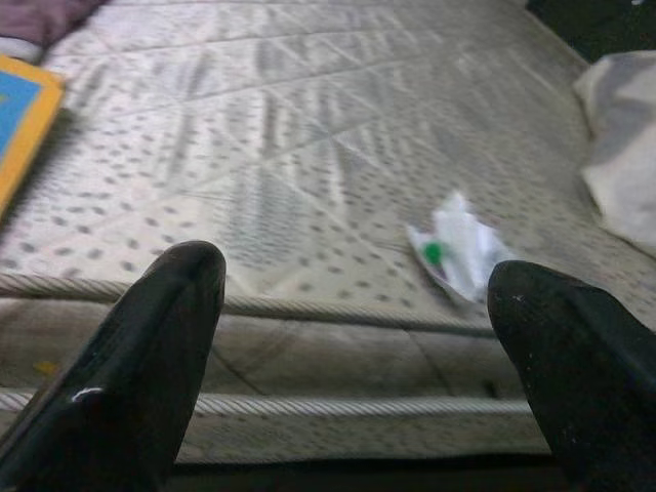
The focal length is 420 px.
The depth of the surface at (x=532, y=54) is 104 cm.
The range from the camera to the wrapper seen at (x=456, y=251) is 32 cm.
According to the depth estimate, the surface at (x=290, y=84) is 48 cm from the camera.
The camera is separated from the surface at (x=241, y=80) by 45 cm.
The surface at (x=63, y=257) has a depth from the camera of 24 cm.
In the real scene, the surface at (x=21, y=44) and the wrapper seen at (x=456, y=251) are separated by 39 cm, point to point.
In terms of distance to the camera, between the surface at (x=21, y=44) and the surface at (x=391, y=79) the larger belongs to the surface at (x=391, y=79).
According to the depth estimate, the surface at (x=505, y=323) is 9 cm from the camera.
